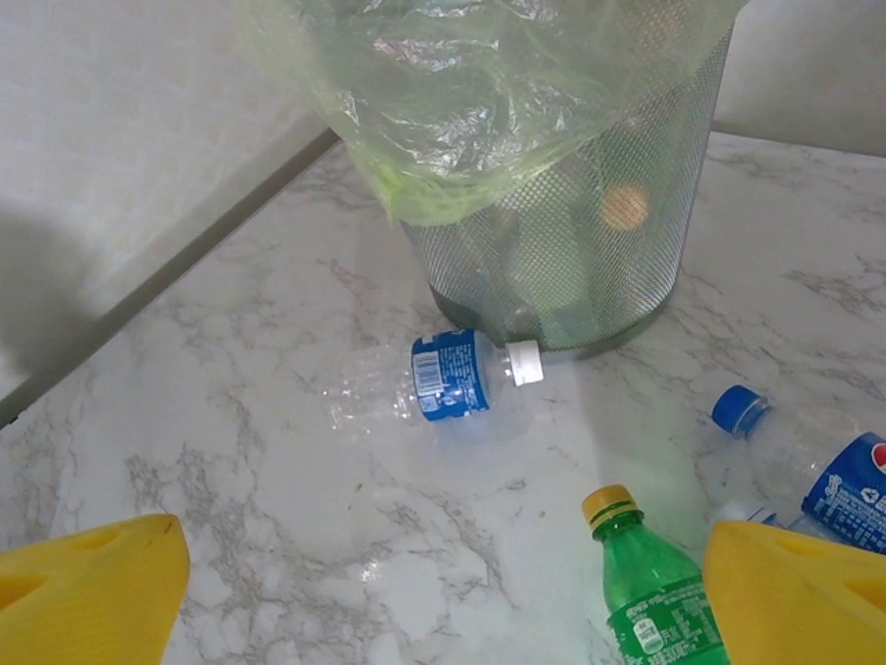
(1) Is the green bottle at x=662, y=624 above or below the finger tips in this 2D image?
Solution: Below.
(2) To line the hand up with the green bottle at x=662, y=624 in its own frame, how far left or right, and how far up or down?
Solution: 101mm right; 156mm down.
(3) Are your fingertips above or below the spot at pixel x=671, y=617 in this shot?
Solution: Above.
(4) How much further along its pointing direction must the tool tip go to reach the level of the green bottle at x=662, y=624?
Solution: 105mm.
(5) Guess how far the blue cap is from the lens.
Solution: 336mm.
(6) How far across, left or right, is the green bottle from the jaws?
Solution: 101mm right.
